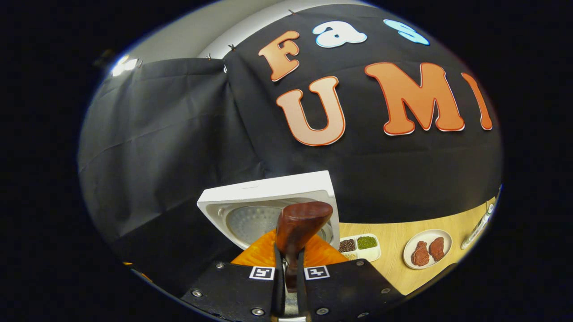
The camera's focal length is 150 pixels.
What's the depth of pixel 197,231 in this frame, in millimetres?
About 533 mm.

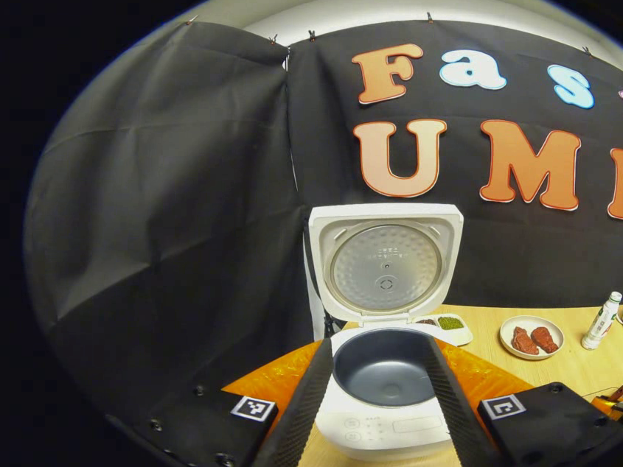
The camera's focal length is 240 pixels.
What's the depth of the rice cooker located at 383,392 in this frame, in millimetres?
About 330 mm.

